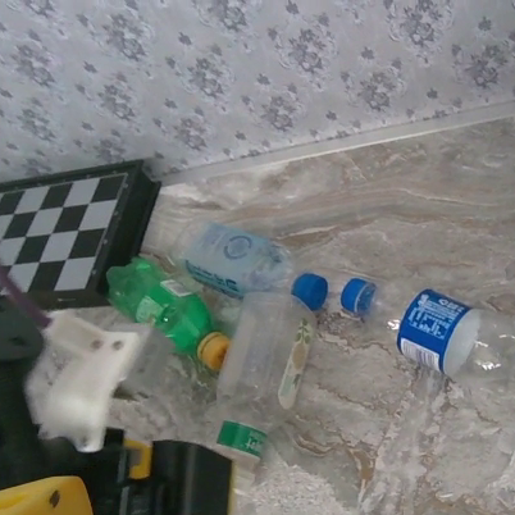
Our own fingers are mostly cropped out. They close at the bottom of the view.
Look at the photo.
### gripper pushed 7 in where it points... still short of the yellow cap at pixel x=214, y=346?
yep

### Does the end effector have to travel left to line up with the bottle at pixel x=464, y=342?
nope

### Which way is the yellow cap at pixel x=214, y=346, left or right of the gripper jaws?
Relative to the gripper, the yellow cap at pixel x=214, y=346 is on the left.

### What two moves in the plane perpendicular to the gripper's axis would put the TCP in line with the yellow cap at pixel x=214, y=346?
In the end effector's frame, pointing the fingers straight at the yellow cap at pixel x=214, y=346 calls for a shift of 0.102 m to the left and 0.145 m down.

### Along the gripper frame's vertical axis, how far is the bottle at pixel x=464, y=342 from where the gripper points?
The up/down offset of the bottle at pixel x=464, y=342 from the tool axis, in the end effector's frame, is 0.109 m down.

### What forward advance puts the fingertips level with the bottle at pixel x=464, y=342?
The along-axis distance from the fingertips to the bottle at pixel x=464, y=342 works out to 0.254 m.

